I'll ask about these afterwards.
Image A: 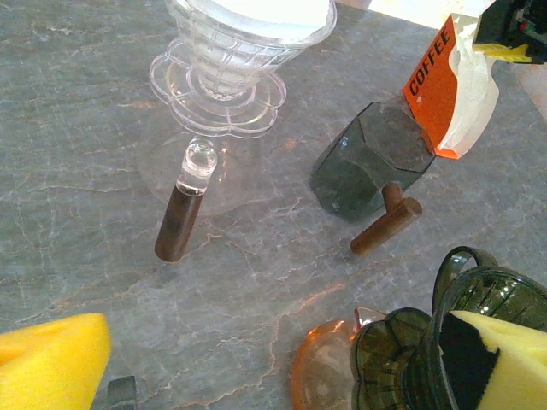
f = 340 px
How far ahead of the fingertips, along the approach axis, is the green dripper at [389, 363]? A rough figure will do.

7 cm.

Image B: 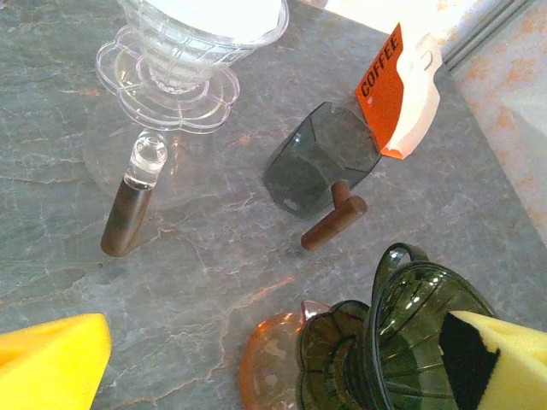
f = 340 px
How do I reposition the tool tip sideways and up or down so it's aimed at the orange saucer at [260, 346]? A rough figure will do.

1 cm left, 16 cm down.

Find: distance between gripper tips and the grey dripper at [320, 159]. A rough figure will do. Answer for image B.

23 cm.

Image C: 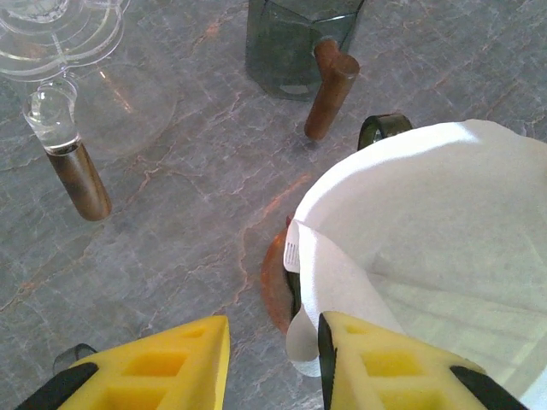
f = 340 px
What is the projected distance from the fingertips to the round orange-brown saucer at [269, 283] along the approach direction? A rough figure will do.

14 cm.

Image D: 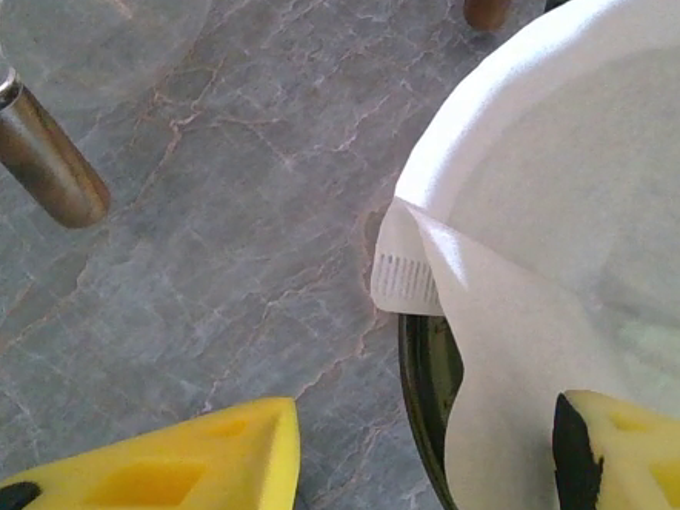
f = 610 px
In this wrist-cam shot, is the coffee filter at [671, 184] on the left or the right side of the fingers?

Right.

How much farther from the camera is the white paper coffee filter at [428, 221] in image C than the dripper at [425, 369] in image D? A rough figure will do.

4 cm.

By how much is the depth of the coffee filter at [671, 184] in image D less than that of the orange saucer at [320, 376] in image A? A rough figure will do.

15 cm.

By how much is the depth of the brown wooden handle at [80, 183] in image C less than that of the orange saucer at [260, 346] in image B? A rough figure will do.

7 cm.

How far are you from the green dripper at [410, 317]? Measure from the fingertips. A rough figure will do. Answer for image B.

15 cm.

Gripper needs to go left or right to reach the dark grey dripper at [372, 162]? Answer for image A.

Right.

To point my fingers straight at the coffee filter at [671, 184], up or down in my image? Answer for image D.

Up.

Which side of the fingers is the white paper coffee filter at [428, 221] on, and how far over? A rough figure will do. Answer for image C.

6 cm right.

